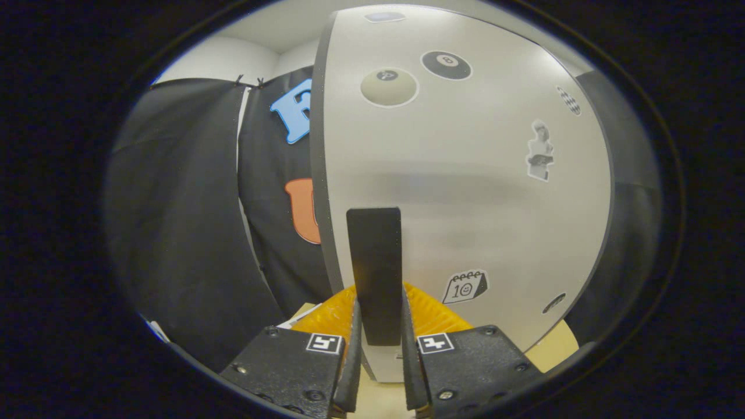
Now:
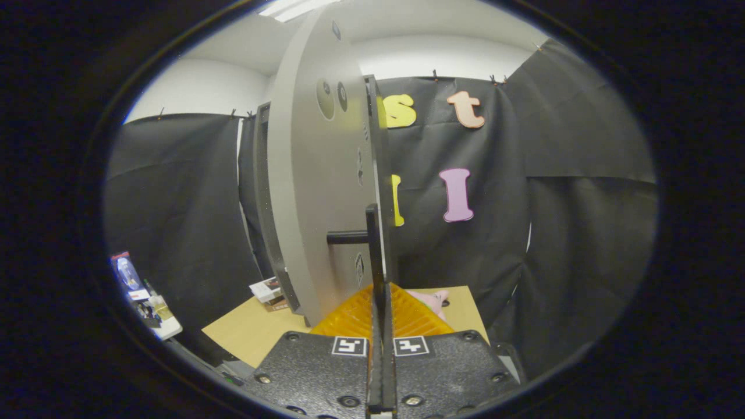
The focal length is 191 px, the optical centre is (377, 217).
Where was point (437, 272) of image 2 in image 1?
hidden
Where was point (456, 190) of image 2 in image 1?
hidden
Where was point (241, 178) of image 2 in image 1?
[240, 164]
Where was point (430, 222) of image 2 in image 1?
hidden
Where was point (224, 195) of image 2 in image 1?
[221, 188]
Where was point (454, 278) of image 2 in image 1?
hidden
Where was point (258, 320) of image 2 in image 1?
hidden
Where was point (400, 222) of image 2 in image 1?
hidden
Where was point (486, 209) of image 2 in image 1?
hidden
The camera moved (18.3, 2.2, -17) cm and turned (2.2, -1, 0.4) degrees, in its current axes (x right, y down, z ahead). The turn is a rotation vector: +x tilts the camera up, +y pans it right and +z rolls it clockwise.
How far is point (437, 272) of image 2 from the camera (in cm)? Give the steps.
Match in image 1: hidden, so can't triangulate
Estimated depth ≈ 100.4 cm
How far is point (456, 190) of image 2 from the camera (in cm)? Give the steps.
Match in image 1: hidden, so can't triangulate
Estimated depth ≈ 88.9 cm
